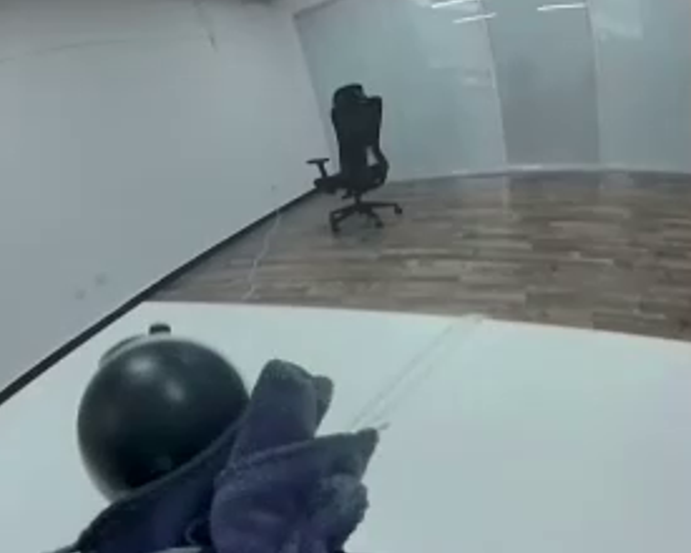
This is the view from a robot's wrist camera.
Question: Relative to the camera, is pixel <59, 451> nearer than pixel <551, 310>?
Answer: Yes

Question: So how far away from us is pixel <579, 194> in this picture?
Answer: Roughly 2.98 m

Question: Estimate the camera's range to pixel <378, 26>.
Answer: Roughly 4.01 m

